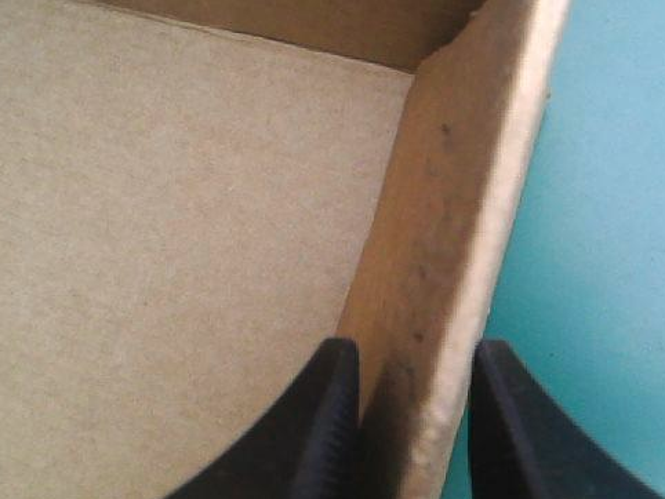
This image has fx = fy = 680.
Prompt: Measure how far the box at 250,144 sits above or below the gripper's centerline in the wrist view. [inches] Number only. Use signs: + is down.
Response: -0.8

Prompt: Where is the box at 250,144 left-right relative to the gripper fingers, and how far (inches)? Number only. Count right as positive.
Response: -1.9

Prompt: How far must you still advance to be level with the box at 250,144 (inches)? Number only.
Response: 3.8

